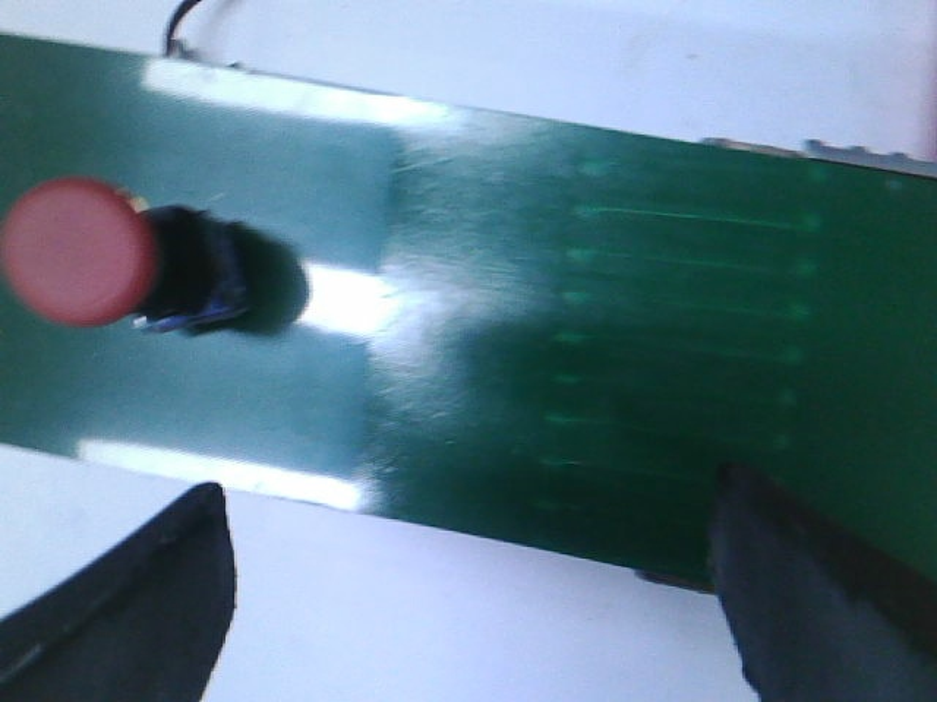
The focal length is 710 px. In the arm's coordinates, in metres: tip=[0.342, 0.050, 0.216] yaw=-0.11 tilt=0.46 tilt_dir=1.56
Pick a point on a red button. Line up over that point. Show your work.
Red button: at (79, 255)
Going straight down, the gripper lands at: (493, 464)
Error right in the picture ≈ -0.098 m
Error up in the picture ≈ 0.061 m
Picture right, in the arm's axes = (cos(yaw), sin(yaw)) = (cos(-0.11), sin(-0.11)) = (0.994, -0.110)
Picture up, in the arm's axes = (-sin(yaw), cos(yaw)) = (0.110, 0.994)
Move = error right · picture right + error up · picture up = -0.098 · (0.994, -0.110) + 0.061 · (0.110, 0.994) = (-0.091, 0.071) m
Goal = tip + move = (0.342, 0.050) + (-0.091, 0.071) = (0.251, 0.121) m
Distance to move = √((-0.091)² + 0.071²) = 0.115 m
Lined up before the move (within 0.02 m)? 0.115 ≥ 0.02, so no
